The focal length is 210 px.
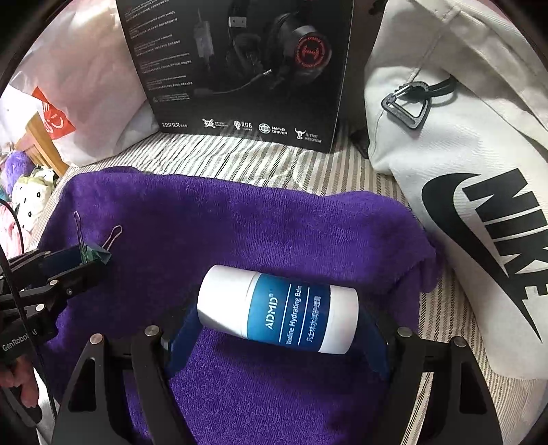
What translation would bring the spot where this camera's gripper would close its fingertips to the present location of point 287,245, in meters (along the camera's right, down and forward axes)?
(0.004, -0.028, 0.003)

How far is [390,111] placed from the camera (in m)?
0.114

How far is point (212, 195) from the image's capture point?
128 millimetres

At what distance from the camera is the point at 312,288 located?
9.4cm

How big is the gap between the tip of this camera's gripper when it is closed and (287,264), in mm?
18

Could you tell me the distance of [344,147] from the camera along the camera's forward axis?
0.649ft

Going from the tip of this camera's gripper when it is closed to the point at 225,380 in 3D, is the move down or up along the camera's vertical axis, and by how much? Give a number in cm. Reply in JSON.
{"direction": "down", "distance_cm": 5.2}

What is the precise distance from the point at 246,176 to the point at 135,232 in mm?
109

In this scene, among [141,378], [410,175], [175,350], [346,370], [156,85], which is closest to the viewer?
[141,378]

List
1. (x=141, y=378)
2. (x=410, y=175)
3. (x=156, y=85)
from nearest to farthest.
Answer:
(x=141, y=378) → (x=410, y=175) → (x=156, y=85)

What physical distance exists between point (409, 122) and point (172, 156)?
0.226 m

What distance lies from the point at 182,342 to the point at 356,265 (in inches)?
3.99

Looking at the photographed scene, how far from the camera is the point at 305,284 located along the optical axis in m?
0.097

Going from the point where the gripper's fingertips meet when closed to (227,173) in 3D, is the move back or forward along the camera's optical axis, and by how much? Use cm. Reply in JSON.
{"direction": "forward", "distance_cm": 5.4}

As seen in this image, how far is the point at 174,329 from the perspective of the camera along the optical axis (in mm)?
72

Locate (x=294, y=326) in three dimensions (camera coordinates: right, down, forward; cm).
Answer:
(0.7, 4.0, 8.3)

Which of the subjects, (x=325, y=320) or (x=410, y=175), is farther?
(x=410, y=175)

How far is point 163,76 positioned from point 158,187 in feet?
0.417

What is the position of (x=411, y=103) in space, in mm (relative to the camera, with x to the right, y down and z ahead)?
(91, -88, 102)

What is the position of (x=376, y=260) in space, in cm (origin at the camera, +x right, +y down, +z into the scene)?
(5.6, 1.6, 11.0)

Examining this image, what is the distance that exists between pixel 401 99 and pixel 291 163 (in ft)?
0.373

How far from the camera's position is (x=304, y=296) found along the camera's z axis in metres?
0.089

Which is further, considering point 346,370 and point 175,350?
point 346,370

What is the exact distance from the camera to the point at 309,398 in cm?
9.4

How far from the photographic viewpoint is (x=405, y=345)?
0.061 metres

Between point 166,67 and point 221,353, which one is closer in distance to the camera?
point 221,353

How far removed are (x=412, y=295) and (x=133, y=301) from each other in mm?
181
